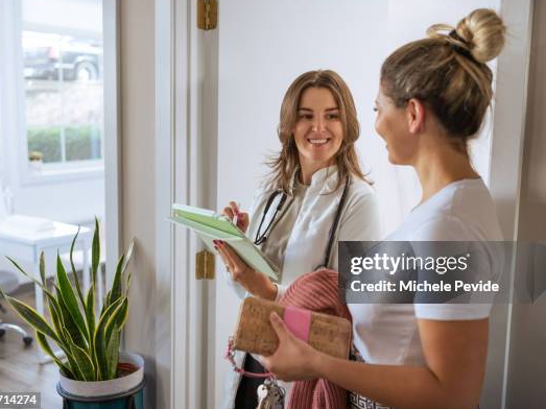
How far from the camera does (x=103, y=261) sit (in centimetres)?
500

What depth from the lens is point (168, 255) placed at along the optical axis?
211cm

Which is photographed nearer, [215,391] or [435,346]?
[435,346]

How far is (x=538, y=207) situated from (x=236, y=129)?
3.05ft

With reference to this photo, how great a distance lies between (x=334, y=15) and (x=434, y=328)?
2.47 feet

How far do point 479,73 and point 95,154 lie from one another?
502 centimetres

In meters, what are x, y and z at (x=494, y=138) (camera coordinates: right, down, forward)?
(0.44, -0.13, 1.25)

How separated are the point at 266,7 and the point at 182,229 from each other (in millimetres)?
787

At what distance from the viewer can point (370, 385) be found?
1330 mm

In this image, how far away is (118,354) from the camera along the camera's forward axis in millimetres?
2240

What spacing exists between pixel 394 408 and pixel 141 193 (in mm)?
1225

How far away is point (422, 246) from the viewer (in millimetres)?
1261

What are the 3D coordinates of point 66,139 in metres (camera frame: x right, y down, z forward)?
(-1.80, -0.57, 5.48)

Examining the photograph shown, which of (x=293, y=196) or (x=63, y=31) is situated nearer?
(x=293, y=196)

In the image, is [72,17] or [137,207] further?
[72,17]

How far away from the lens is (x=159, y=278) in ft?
7.08

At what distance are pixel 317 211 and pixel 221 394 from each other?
0.92m

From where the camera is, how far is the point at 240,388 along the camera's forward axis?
5.79ft

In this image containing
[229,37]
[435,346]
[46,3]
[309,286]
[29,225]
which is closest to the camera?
[435,346]

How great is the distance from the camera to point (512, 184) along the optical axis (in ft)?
4.22

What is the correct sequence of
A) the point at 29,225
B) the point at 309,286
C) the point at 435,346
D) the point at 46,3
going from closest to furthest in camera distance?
the point at 435,346
the point at 309,286
the point at 29,225
the point at 46,3

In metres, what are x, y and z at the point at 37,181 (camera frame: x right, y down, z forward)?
(-1.92, -0.19, 5.11)

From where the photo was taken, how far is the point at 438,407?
4.09ft
